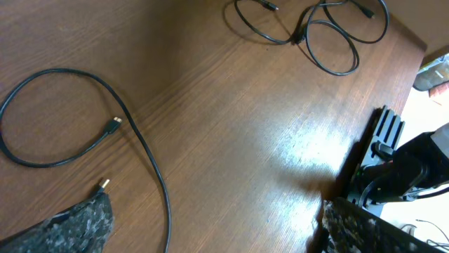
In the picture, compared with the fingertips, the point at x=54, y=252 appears lower.
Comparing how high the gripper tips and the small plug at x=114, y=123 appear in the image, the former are lower.
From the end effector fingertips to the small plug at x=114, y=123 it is 30 centimeters.
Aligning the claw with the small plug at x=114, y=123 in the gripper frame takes 16 centimeters to the left and 7 centimeters down.
